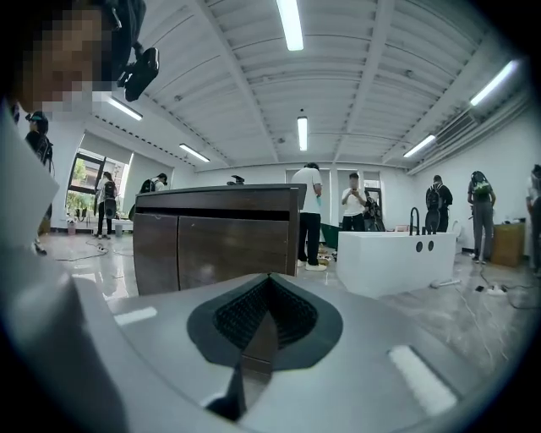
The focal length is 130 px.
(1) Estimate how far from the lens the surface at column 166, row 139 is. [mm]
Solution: about 2961 millimetres
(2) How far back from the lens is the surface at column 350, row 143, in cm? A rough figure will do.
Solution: about 307 centimetres
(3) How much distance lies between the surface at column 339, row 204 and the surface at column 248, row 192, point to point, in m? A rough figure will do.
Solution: about 4.38 metres
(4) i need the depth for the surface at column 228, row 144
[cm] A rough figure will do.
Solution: about 356 centimetres
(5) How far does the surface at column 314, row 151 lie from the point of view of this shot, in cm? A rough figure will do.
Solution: about 380 centimetres
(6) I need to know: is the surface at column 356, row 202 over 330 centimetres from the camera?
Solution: no
